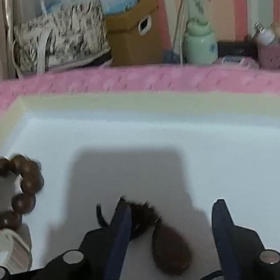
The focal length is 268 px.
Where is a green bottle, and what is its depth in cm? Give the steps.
Position in the image: (199, 44)
Edges: (183, 41), (217, 41)
Size in pixels = 217 - 183 = 34 px
Actual size ~ 11.4 cm
Depth = focal length * actual size / size in pixels = 268 * 11.4 / 34 = 89.9 cm
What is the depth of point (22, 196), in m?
0.192
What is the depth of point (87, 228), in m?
0.183
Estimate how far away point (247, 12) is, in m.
0.818
